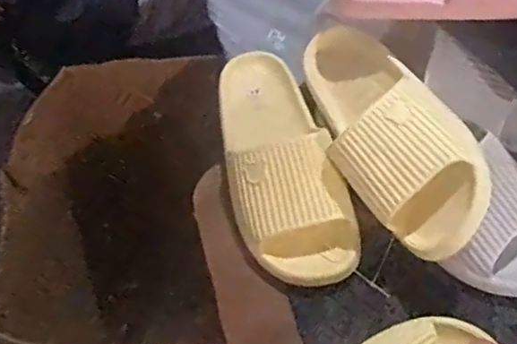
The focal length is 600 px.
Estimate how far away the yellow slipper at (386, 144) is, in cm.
55.9
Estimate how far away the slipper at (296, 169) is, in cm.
58.3
